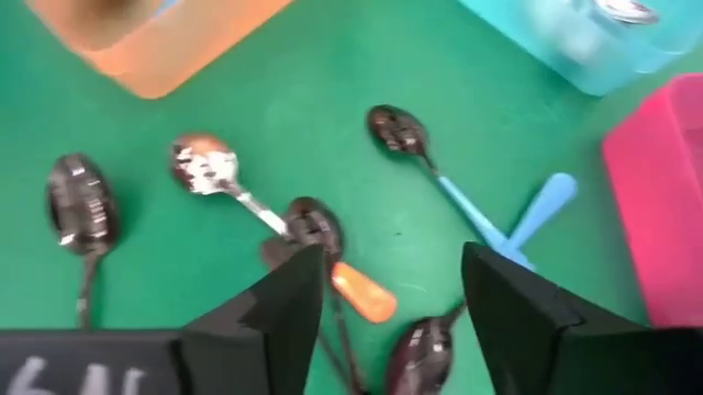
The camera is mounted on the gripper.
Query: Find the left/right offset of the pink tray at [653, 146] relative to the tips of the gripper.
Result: right: 20 cm
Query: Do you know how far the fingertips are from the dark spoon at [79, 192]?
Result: ~21 cm
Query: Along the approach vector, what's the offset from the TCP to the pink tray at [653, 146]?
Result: ~15 cm
